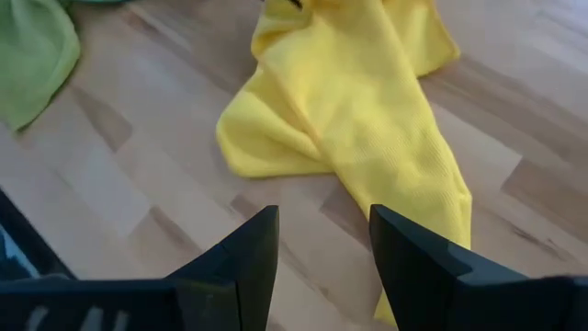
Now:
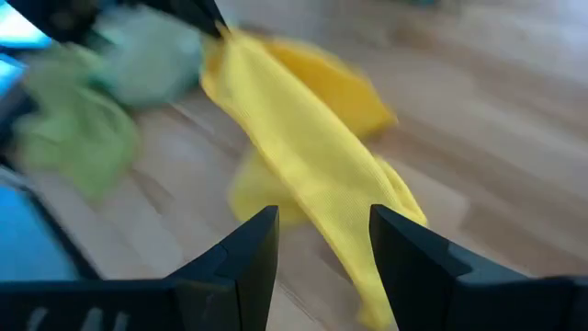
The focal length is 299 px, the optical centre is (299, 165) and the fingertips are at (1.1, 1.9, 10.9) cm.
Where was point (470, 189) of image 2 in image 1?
[524, 144]
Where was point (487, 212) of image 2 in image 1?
[539, 170]
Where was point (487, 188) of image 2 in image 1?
[544, 144]
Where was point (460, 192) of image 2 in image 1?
[515, 149]
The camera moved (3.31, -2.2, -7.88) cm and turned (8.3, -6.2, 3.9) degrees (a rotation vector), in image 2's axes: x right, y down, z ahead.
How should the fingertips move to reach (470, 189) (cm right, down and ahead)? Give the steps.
In image 1: (524, 144)
Lens distortion: small
Without the rotation = (524, 144) rotated by (-8.3, 6.2, -3.9) degrees = (578, 170)
Disparity in x = 578 - 470 = 108 px
Pixels from centre = 578 - 299 = 279 px
Depth = (focal length · move right - pixels from centre · move ahead) / disparity = (299 · 3.31 - 279 · (-7.88)) / 108 = (989.69 - (-2198.52)) / 108 = 3188.21 / 108 = 29.5 cm
Right of the camera ≈ 17.1 cm
Down from the camera ≈ 2.4 cm
From the fingertips = (right, down, depth) - fingertips = (17.1, 2.4, 29.5) - (1.1, 1.9, 10.9) = (16.0, 0.5, 18.6) cm
Between the fingers? no
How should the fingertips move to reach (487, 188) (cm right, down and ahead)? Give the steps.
In image 1: (544, 144)
Lens distortion: small
Without the rotation = (544, 144) rotated by (-8.3, 6.2, -3.9) degrees = (602, 168)
Disparity in x = 602 - 487 = 115 px
Pixels from centre = 602 - 299 = 303 px
Depth = (focal length · move right - pixels from centre · move ahead) / disparity = (299 · 3.31 - 303 · (-7.88)) / 115 = (989.69 - (-2387.64)) / 115 = 3377.33 / 115 = 29.4 cm
Right of the camera ≈ 18.7 cm
Down from the camera ≈ 2.3 cm
From the fingertips = (right, down, depth) - fingertips = (18.7, 2.3, 29.4) - (1.1, 1.9, 10.9) = (17.6, 0.4, 18.5) cm
Between the fingers? no
